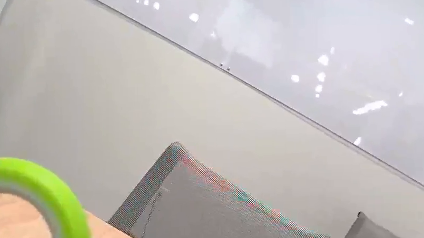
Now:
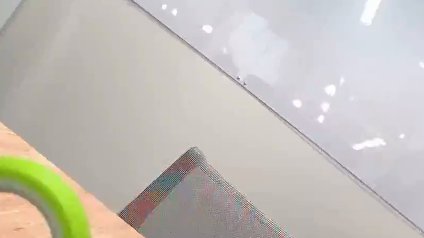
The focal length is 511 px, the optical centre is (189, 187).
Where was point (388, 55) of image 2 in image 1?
[366, 18]
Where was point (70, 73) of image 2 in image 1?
[56, 86]
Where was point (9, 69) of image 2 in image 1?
out of view
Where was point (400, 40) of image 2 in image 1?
[376, 1]
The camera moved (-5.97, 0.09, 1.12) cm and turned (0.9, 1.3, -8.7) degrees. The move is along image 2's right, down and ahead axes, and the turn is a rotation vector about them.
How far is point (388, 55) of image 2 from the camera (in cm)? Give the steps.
Same point in image 1: (366, 18)
Lens distortion: small
Corrected for the turn = (366, 18) rotated by (-0.9, -1.3, 8.7) degrees = (375, 56)
Disparity in x = 375 − 388 = -13 px
Pixels from centre = 375 − 189 = 186 px
Depth = (focal length × move right − pixels from centre × move ahead) ÷ disparity = (511 × (-5.97) − 186 × 1.12) ÷ (-13) = (-3050.67 − 208.32) ÷ (-13) = -3258.99 ÷ (-13) = 250.7 cm
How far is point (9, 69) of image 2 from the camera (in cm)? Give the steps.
Same point in image 1: out of view, so can't triangulate
Depth ≈ 287.1 cm
